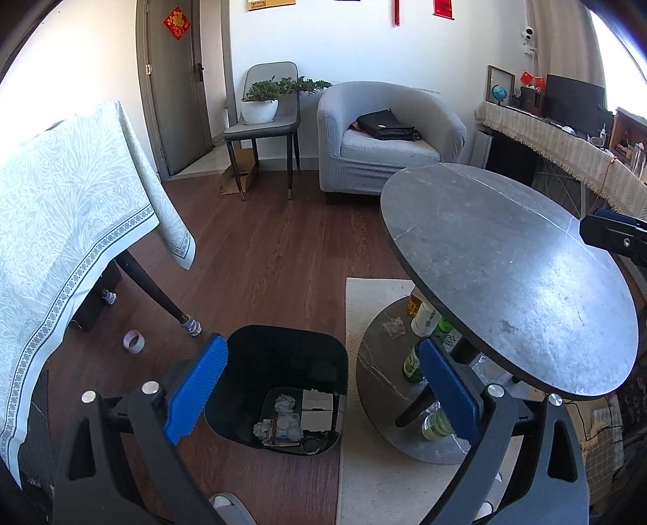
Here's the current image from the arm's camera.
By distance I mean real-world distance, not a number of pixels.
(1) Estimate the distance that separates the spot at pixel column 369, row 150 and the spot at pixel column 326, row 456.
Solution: roughly 114.4 centimetres
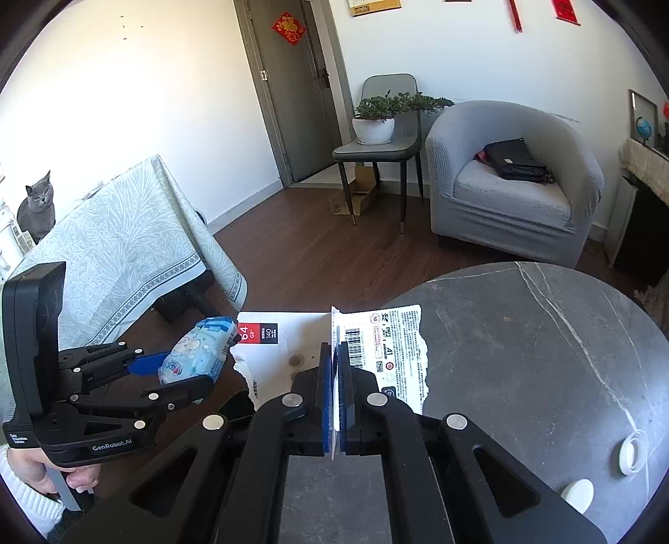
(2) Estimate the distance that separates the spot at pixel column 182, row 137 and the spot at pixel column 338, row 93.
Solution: roughly 167.4 centimetres
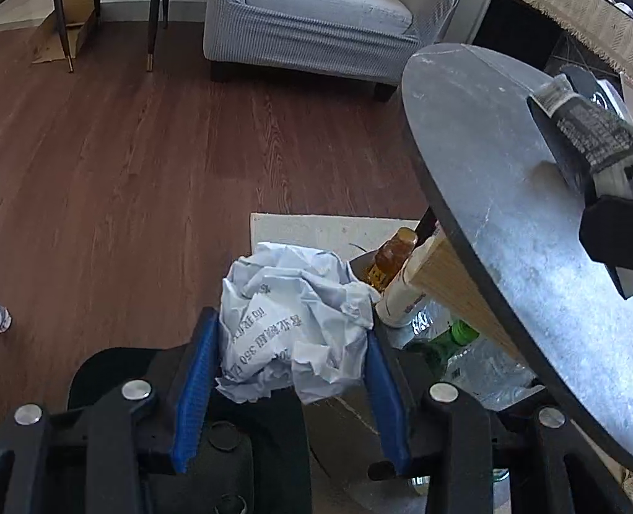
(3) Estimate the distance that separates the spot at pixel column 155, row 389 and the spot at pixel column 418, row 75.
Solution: roughly 27.1 centimetres
